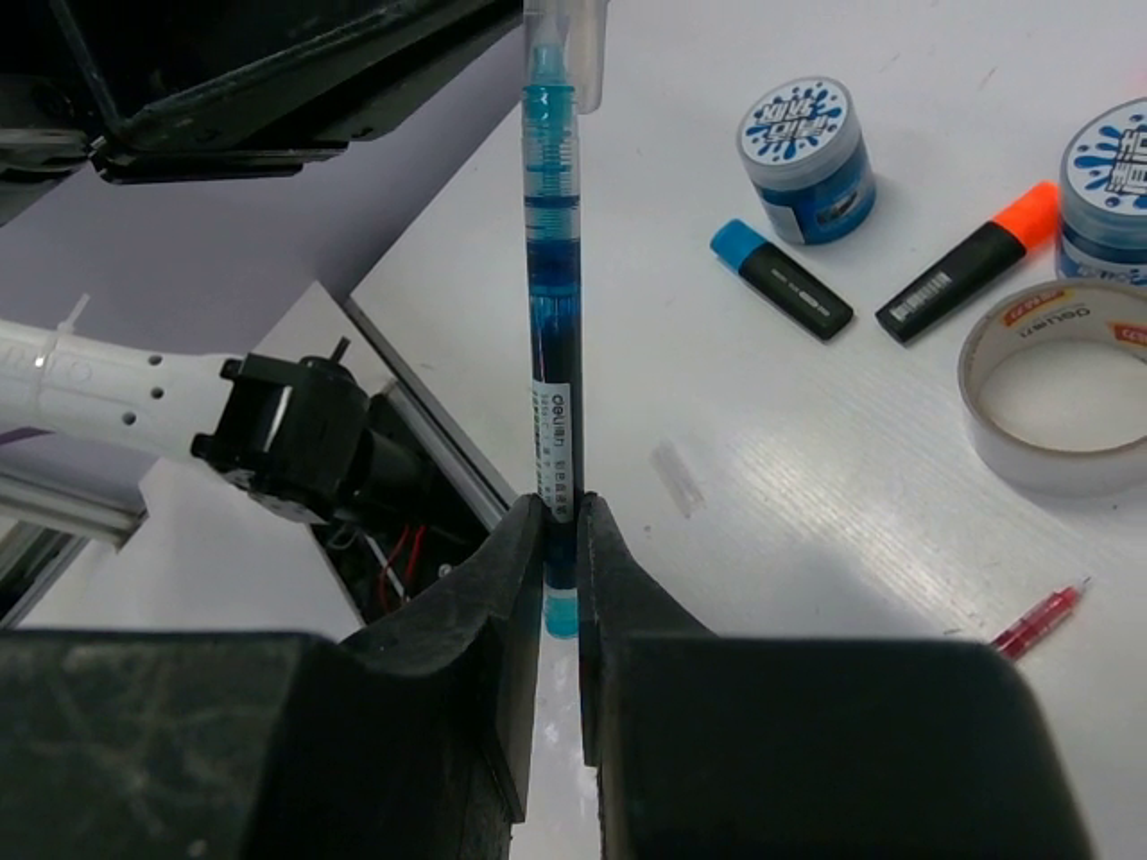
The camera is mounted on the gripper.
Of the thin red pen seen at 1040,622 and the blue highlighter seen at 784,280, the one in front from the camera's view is the thin red pen.
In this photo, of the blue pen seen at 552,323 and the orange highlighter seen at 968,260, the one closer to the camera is the blue pen.
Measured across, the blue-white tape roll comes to 2.4 inches.
